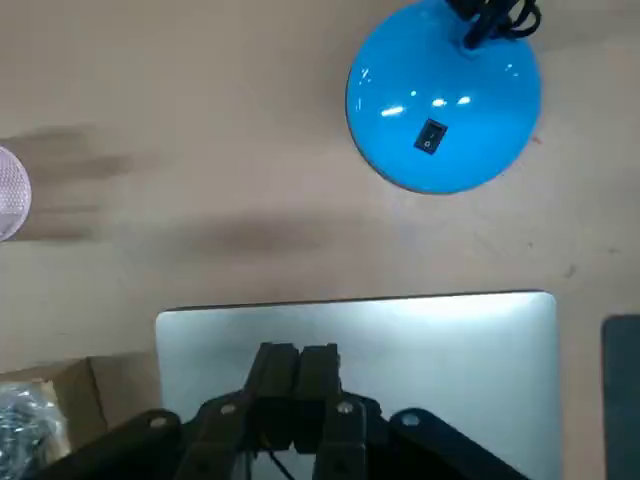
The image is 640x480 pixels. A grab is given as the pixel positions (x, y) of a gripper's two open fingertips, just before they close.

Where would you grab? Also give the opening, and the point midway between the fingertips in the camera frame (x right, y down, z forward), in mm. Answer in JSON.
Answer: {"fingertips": [[401, 130], [448, 153]], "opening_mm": 37, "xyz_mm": [72, -73, 274]}

